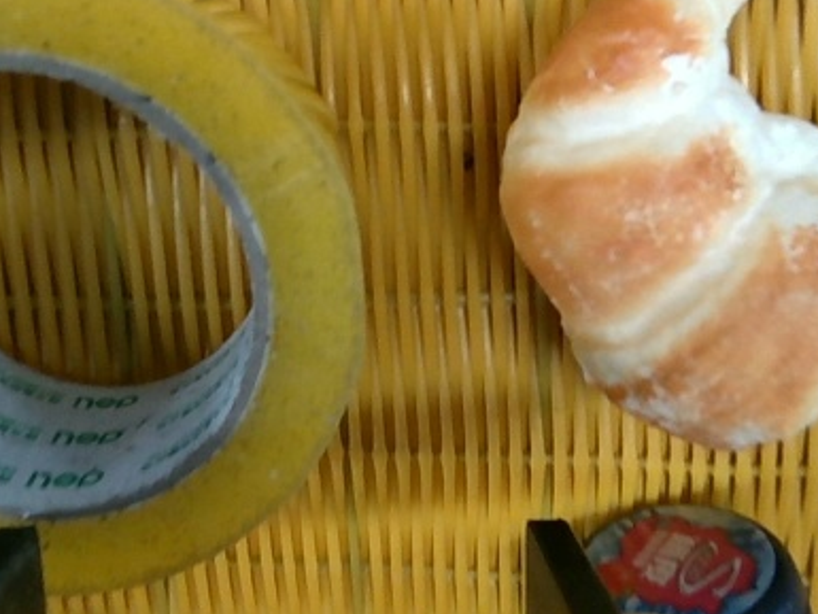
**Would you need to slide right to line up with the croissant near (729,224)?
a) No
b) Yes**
b)

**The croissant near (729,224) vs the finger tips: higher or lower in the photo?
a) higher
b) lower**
a)

